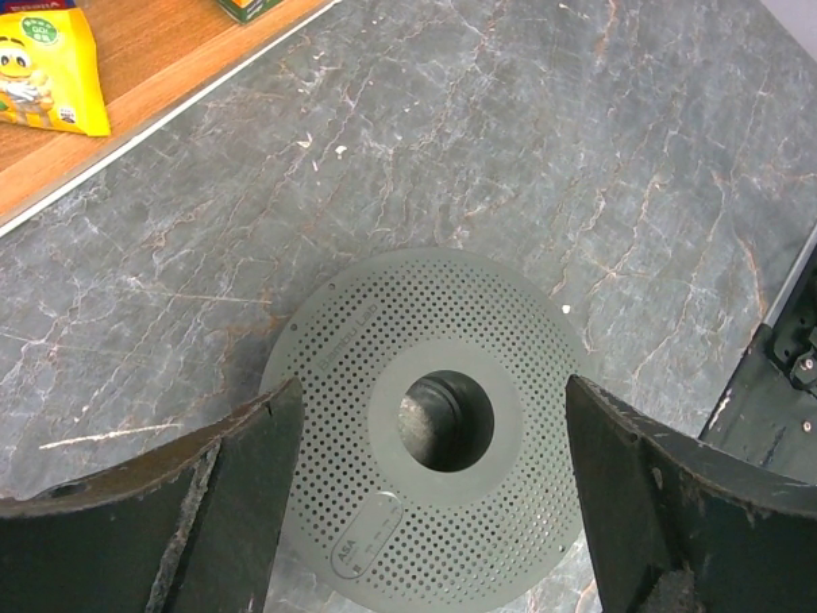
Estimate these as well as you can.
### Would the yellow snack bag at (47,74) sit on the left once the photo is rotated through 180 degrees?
No

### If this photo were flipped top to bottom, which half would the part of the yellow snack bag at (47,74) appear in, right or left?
Left

